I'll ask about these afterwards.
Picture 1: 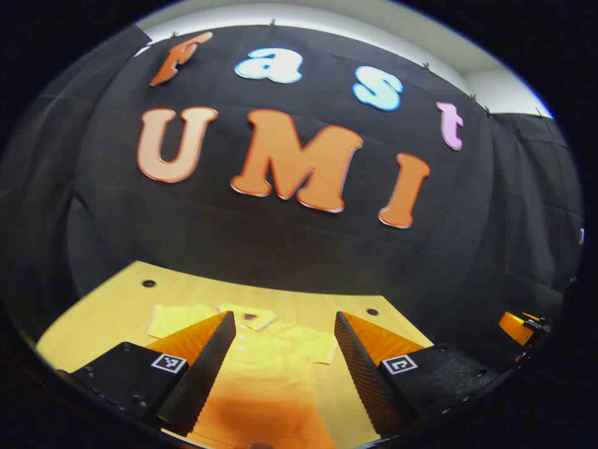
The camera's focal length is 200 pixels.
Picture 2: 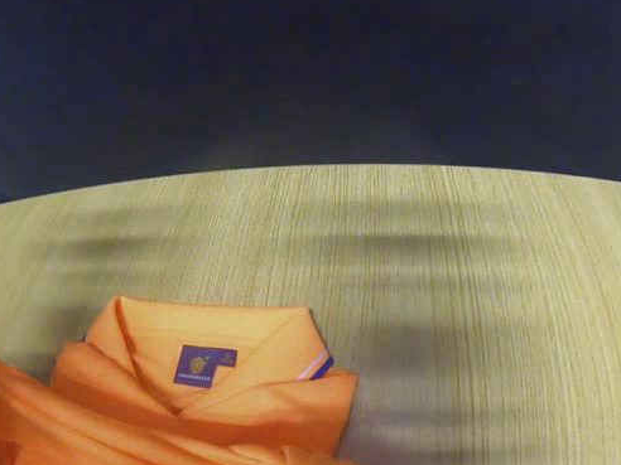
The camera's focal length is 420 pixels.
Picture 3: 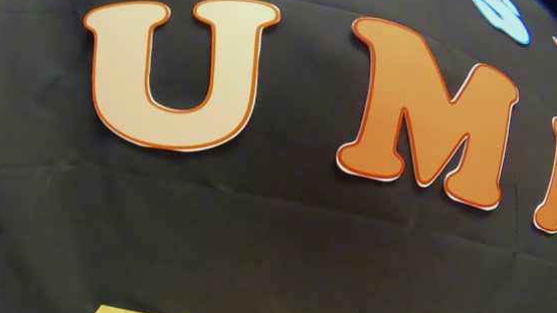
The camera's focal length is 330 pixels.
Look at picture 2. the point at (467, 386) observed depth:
21.9 centimetres.
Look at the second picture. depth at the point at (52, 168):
36.4 centimetres.
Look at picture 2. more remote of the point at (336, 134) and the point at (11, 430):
The point at (336, 134).
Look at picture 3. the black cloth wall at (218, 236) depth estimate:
55.5 centimetres.
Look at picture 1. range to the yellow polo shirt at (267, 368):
35.2 centimetres.
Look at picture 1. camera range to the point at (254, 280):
71.0 centimetres.
